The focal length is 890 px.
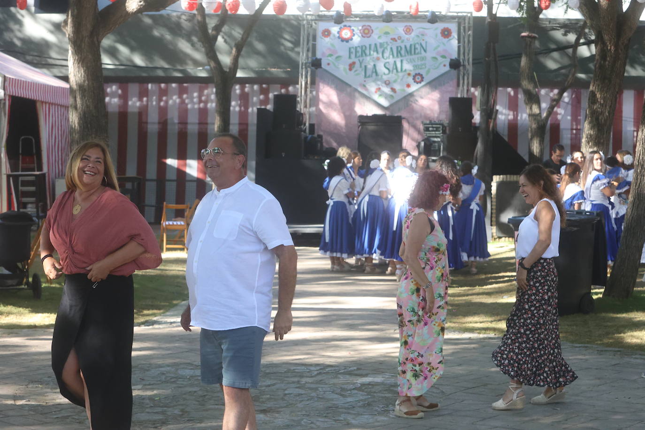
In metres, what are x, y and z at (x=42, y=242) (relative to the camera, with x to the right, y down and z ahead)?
(-1.52, 0.15, 4.84)

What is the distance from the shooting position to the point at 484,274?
45.1ft

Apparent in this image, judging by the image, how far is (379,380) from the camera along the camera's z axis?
21.8ft

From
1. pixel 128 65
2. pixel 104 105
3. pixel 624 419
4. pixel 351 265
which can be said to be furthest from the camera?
pixel 128 65

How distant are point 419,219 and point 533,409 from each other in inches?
58.1

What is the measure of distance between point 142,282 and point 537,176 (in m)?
7.16

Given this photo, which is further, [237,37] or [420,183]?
[237,37]

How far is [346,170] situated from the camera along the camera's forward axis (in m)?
14.2

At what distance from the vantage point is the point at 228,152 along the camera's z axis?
4.39 metres

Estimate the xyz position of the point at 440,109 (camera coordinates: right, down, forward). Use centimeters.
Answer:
(305, -273, 2298)

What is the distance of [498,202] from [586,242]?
991cm

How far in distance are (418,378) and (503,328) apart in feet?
11.5

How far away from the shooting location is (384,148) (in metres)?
21.7

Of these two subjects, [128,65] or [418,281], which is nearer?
[418,281]

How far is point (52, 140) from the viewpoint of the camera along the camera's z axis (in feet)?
67.6

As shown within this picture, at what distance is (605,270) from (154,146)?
18095mm

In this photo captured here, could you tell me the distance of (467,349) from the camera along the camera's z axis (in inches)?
313

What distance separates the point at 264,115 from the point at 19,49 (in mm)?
9406

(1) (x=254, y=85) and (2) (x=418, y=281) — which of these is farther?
(1) (x=254, y=85)

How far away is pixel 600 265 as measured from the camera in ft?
32.3

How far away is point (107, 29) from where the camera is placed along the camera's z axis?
1062cm

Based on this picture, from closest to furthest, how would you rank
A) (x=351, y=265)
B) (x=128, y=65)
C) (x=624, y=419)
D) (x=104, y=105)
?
(x=624, y=419), (x=104, y=105), (x=351, y=265), (x=128, y=65)

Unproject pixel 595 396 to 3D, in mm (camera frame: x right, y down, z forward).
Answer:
(1899, 1260, 6188)
